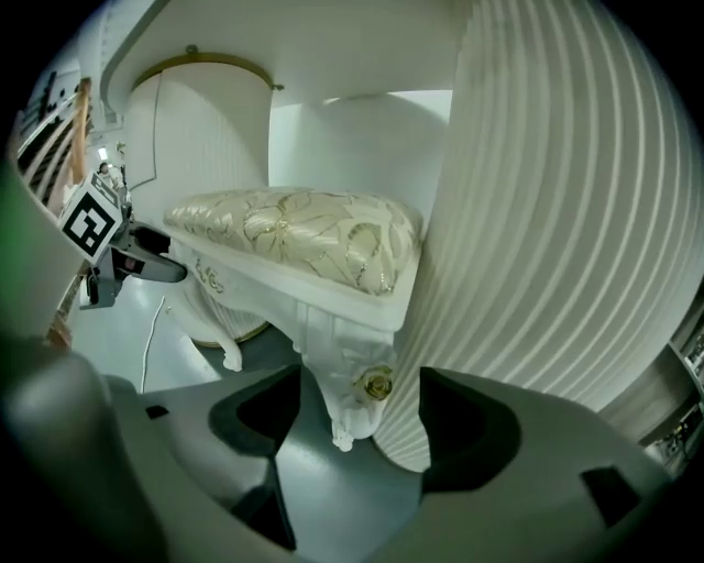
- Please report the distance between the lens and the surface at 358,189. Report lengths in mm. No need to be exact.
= 446
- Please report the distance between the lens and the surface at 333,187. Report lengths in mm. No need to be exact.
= 469
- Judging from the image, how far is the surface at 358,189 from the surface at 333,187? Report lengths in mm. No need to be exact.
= 80
